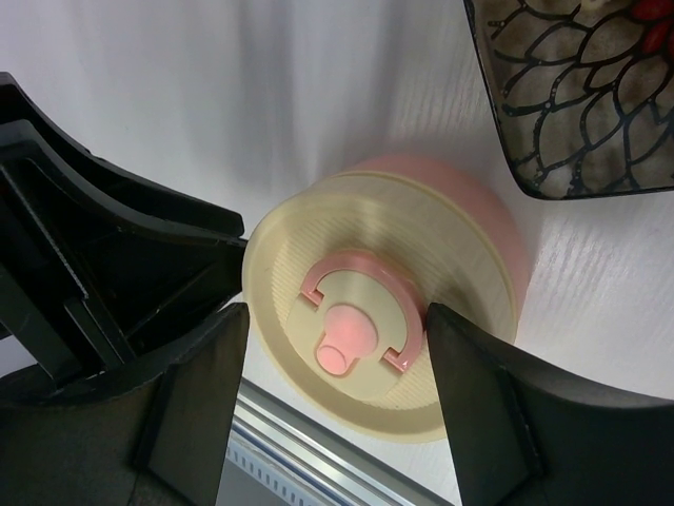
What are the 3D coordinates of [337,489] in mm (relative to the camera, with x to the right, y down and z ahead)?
(-3, 208, 367)

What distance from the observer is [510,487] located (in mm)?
78

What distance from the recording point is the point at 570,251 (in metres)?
0.17

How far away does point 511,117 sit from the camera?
0.467 feet

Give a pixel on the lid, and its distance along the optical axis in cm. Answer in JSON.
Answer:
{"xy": [316, 253], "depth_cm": 16.7}

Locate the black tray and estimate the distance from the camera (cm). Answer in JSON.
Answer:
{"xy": [528, 179], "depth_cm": 14.6}

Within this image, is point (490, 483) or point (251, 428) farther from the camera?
point (251, 428)

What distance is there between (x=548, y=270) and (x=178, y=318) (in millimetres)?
166

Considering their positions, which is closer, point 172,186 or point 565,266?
point 565,266

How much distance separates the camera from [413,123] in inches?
7.37

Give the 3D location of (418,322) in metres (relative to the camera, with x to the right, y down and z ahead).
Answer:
(0.028, 0.023, 0.150)

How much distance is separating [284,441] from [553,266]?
29.6 cm

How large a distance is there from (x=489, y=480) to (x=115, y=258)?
0.449ft

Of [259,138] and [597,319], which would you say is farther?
[259,138]

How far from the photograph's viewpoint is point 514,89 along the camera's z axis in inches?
5.52

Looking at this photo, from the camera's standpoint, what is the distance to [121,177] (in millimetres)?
177

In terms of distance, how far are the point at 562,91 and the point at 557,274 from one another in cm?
8.0

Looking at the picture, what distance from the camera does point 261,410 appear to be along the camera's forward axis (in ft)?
1.24

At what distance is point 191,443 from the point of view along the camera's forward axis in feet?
0.31
